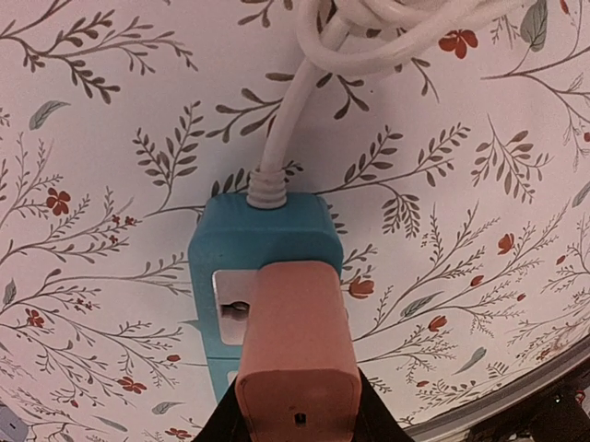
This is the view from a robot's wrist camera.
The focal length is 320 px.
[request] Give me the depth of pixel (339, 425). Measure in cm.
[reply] Maybe 6.6cm.
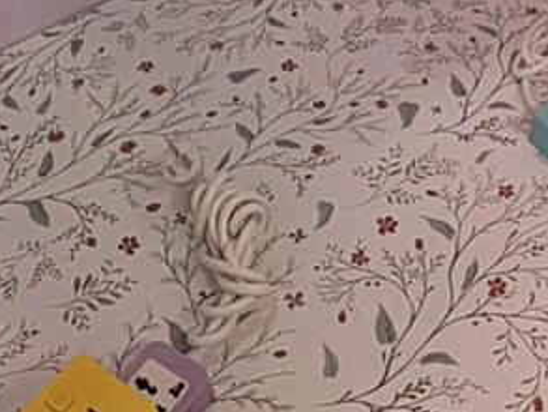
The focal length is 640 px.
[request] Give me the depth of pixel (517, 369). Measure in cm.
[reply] Maybe 40.4cm.
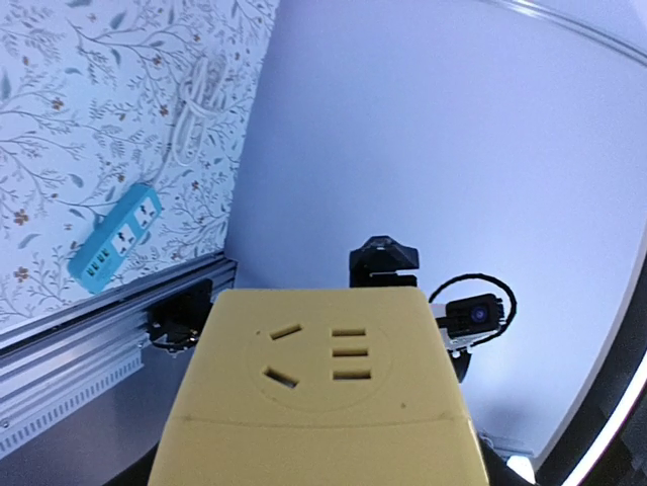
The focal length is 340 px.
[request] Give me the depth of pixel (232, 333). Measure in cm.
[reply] Maybe 7.2cm.
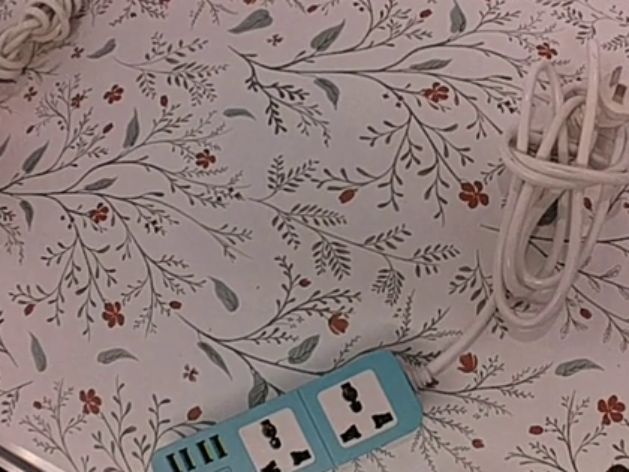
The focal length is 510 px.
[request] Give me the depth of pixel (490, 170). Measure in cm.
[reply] Maybe 31.0cm.
